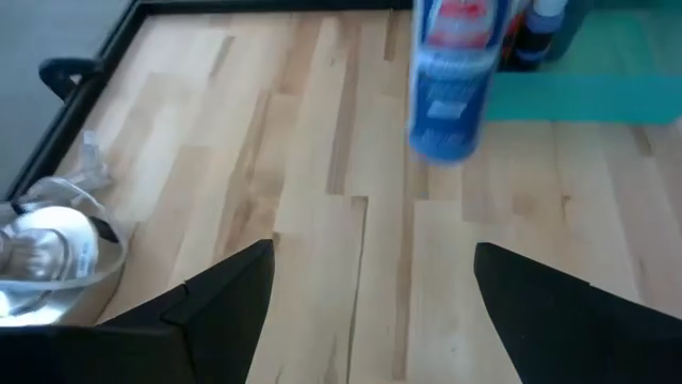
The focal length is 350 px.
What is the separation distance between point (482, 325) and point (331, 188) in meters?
0.178

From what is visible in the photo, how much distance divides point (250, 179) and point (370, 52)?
215mm

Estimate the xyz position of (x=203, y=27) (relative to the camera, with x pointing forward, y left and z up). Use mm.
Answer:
(481, 198, 236)

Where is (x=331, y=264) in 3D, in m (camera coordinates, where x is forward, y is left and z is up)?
(0.307, 0.011, -0.061)

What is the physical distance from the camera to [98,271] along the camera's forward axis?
294mm

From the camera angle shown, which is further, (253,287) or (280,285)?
(280,285)

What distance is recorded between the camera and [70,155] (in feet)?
1.298

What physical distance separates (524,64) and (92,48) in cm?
53.3

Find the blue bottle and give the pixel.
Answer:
(453, 79)

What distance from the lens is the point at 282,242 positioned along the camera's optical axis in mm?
321

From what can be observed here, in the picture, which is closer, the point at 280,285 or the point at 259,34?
the point at 280,285

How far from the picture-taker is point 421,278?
0.961 ft

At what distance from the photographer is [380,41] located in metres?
0.430

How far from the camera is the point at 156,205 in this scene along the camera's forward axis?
35.5 cm

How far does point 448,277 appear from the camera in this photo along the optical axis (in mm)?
291

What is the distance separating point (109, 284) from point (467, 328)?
310mm

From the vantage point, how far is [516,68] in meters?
0.345

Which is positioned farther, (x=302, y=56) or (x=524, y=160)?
(x=302, y=56)
